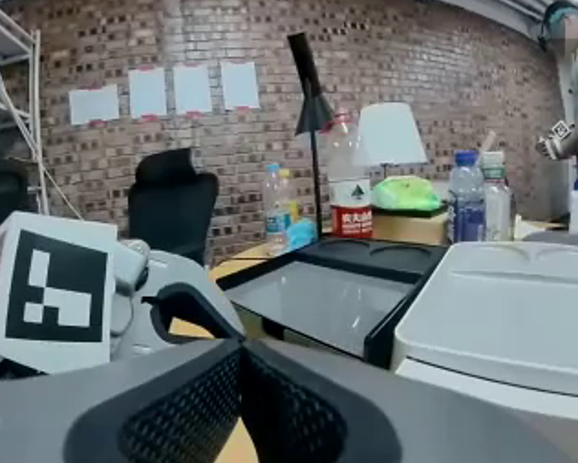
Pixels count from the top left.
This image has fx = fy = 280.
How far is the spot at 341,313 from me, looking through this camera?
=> About 26.0 centimetres.
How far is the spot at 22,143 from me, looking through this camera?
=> About 103.9 centimetres.
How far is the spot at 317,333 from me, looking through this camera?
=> About 23.1 centimetres.
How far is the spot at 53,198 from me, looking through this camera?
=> About 120.7 centimetres.
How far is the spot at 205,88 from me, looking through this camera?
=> About 138.3 centimetres.
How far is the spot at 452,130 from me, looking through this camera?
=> About 193.2 centimetres.
